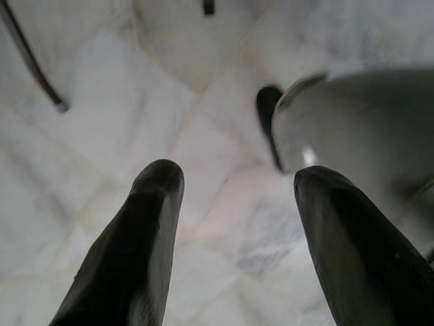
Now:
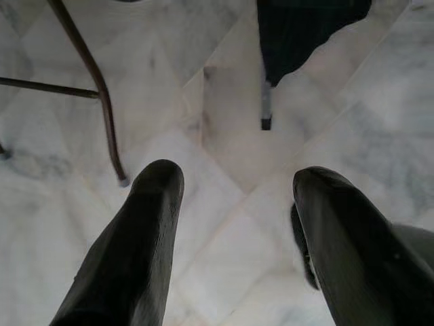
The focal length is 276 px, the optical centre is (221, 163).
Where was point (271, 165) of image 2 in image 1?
[221, 56]
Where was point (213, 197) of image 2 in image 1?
[165, 104]
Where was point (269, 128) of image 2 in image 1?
[212, 13]
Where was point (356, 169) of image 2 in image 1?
[311, 45]
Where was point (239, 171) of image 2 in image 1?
[188, 70]
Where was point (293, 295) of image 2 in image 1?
[262, 184]
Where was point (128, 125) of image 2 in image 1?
[45, 37]
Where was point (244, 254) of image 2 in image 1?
[209, 156]
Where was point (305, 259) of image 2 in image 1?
[272, 149]
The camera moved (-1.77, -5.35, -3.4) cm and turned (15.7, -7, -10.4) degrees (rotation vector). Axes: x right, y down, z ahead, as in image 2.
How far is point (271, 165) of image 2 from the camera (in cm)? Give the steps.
In image 1: (221, 56)
Lens distortion: small
Corrected for the turn = (221, 56) rotated by (-15.7, 7, 10.4) degrees = (266, 140)
Disparity in y = 140 - 165 = -25 px
Pixels from centre = 140 - 163 = -23 px
Depth = (focal length × move down - pixels from centre × move ahead) / disparity = (276 × (-5.35) - (-23) × (-3.4)) / (-25) = (-1476.6 - 78.2) / (-25) = -1554.8 / (-25) = 62.2 cm
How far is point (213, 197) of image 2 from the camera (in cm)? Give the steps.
In image 1: (165, 104)
Lens distortion: small
Corrected for the turn = (165, 104) rotated by (-15.7, 7, 10.4) degrees = (205, 175)
Disparity in y = 175 - 197 = -22 px
Pixels from centre = 175 - 163 = 12 px
Depth = (focal length × move down - pixels from centre × move ahead) / disparity = (276 × (-5.35) - 12 × (-3.4)) / (-22) = (-1476.6 - (-40.8)) / (-22) = -1435.8 / (-22) = 65.3 cm
